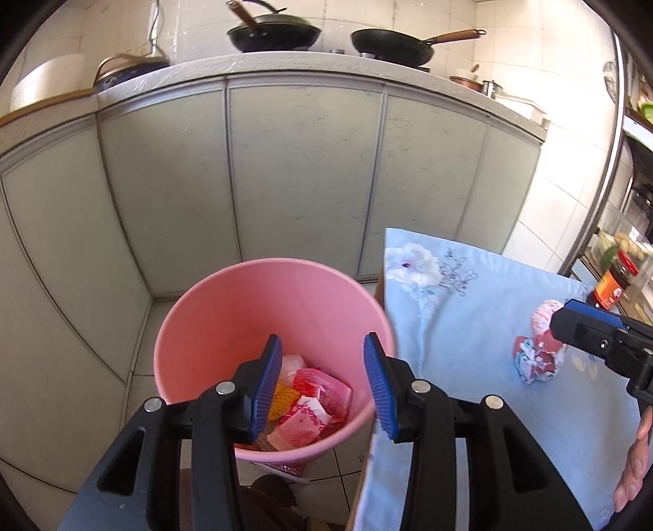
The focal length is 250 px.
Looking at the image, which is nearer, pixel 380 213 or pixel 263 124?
pixel 263 124

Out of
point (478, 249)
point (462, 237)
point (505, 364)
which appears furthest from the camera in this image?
point (462, 237)

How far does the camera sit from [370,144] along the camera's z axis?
61.1 centimetres

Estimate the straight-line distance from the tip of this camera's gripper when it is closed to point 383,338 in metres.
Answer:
0.107

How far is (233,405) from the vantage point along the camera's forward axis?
7.1 centimetres

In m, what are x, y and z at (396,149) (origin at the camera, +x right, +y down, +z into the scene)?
(0.205, -0.363, 0.629)

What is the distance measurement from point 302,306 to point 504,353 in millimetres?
261

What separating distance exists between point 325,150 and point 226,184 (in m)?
0.279

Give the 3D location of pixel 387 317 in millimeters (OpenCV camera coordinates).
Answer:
(64, 42, 252)

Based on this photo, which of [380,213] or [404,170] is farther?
[380,213]

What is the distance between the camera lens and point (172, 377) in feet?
0.619

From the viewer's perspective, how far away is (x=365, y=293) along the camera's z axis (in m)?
0.261

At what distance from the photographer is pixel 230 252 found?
74.8 centimetres

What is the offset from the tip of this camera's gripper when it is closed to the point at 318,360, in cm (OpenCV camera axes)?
(-1.0, 9.6, 25.1)

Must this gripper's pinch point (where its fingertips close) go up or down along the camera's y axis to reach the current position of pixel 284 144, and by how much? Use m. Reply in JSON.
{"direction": "up", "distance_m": 0.371}

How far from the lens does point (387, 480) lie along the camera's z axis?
12.8 centimetres

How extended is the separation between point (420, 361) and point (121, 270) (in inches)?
31.70

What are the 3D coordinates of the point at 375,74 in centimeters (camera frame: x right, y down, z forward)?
(12.6, -50.1, 46.5)

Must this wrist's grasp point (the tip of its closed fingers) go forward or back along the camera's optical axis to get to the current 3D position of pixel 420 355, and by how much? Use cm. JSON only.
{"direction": "forward", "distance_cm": 8.6}

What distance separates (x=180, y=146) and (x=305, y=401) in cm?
63.3

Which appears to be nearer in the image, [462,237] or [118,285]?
[118,285]

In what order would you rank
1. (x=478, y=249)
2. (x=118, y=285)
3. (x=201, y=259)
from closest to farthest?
(x=478, y=249)
(x=118, y=285)
(x=201, y=259)

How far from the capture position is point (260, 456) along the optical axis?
0.438 feet

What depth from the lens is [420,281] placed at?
0.949 ft

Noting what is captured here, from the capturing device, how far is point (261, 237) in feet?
2.424

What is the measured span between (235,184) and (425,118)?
22.13 inches

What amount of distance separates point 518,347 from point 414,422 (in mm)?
234
